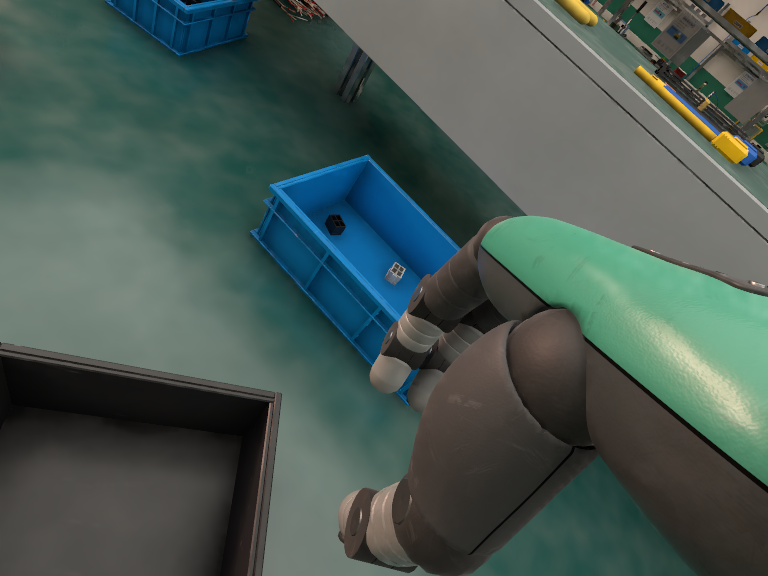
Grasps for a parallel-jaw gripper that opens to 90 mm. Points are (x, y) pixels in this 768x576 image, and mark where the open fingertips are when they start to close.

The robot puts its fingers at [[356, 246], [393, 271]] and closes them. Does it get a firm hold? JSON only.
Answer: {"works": false, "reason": "finger_hits_object"}

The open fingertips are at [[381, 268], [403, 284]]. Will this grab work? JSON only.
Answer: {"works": true}

